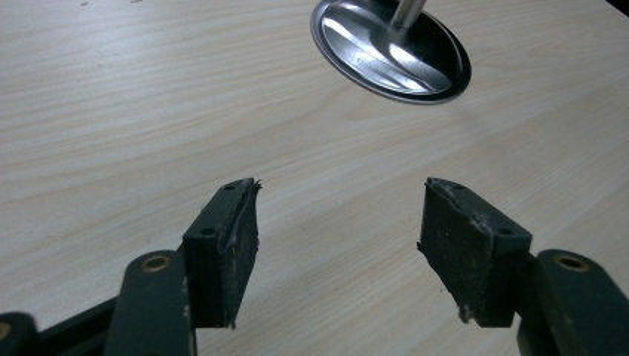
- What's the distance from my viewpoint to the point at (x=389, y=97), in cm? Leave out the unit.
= 24.6
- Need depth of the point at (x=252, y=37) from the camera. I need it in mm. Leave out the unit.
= 243
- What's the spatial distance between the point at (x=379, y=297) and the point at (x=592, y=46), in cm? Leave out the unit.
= 44.4
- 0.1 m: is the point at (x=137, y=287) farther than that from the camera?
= no
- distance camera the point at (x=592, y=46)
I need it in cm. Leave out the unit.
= 39.2
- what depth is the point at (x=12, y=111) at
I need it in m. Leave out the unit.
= 0.165
